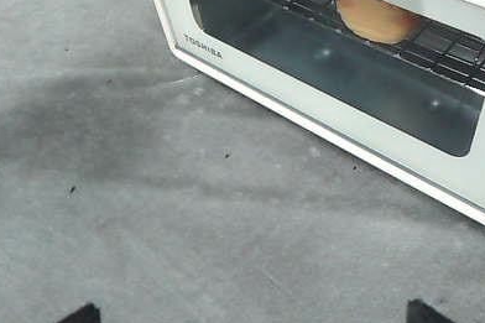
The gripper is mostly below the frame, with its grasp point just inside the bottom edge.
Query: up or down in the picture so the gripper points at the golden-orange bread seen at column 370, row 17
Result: Up.
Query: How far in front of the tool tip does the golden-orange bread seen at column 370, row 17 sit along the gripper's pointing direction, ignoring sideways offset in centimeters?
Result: Approx. 26.0 centimetres.
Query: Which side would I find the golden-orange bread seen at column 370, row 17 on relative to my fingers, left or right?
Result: Right.
